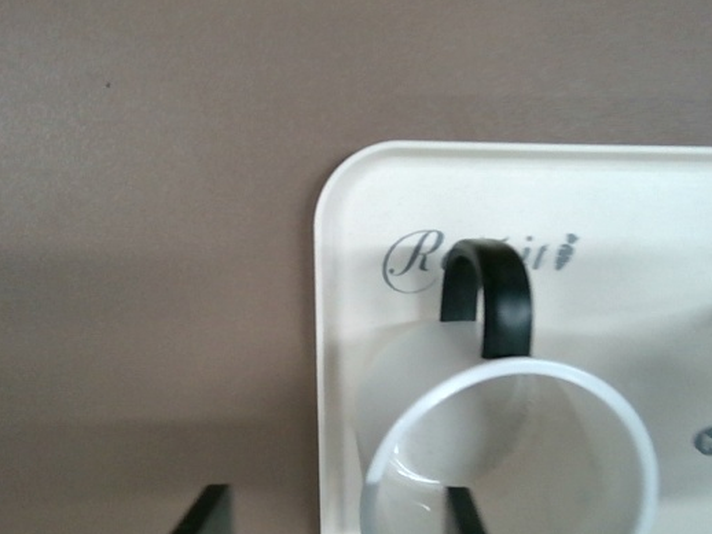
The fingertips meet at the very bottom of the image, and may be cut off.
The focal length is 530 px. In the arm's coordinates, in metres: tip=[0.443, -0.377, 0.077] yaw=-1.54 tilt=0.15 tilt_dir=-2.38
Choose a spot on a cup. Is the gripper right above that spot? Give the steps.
Cup: pixel (455, 409)
Going straight down, the gripper lands at: (329, 431)
Gap right in the image ≈ 0.058 m
Gap up in the image ≈ 0.006 m
Image right, in the arm's axes = (cos(yaw), sin(yaw)) = (cos(-1.54), sin(-1.54)) = (0.031, -1.000)
Image up, in the arm's axes = (-sin(yaw), cos(yaw)) = (1.000, 0.031)
Move = gap right * image right + gap up * image up = 0.058 * (0.031, -1.000) + 0.006 * (1.000, 0.031) = (0.008, -0.058) m
Goal = tip + move = (0.443, -0.377) + (0.008, -0.058) = (0.451, -0.435) m
Length of the move = sqrt(0.008^2 + (-0.058)^2) = 0.059 m
Lined up (within 0.02 m)? 0.059 >= 0.02, so no
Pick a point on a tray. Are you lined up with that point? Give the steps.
Tray: pixel (648, 245)
Going straight down, the gripper lands at: (329, 431)
Gap right in the image ≈ 0.147 m
Gap up in the image ≈ 0.080 m
Image right, in the arm's axes = (cos(yaw), sin(yaw)) = (cos(-1.54), sin(-1.54)) = (0.031, -1.000)
Image up, in the arm's axes = (-sin(yaw), cos(yaw)) = (1.000, 0.031)
Move = gap right * image right + gap up * image up = 0.147 * (0.031, -1.000) + 0.080 * (1.000, 0.031) = (0.085, -0.145) m
Goal = tip + move = (0.443, -0.377) + (0.085, -0.145) = (0.528, -0.522) m
Length of the move = sqrt(0.085^2 + (-0.145)^2) = 0.168 m
Lined up (within 0.02 m)? 0.168 >= 0.02, so no
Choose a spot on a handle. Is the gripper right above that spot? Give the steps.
Handle: pixel (485, 265)
Going straight down, the gripper lands at: (329, 431)
Gap right in the image ≈ 0.049 m
Gap up in the image ≈ 0.079 m
Image right, in the arm's axes = (cos(yaw), sin(yaw)) = (cos(-1.54), sin(-1.54)) = (0.031, -1.000)
Image up, in the arm's axes = (-sin(yaw), cos(yaw)) = (1.000, 0.031)
Move = gap right * image right + gap up * image up = 0.049 * (0.031, -1.000) + 0.079 * (1.000, 0.031) = (0.081, -0.047) m
Goal = tip + move = (0.443, -0.377) + (0.081, -0.047) = (0.524, -0.424) m
Length of the move = sqrt(0.081^2 + (-0.047)^2) = 0.094 m
Lined up (within 0.02 m)? 0.094 >= 0.02, so no
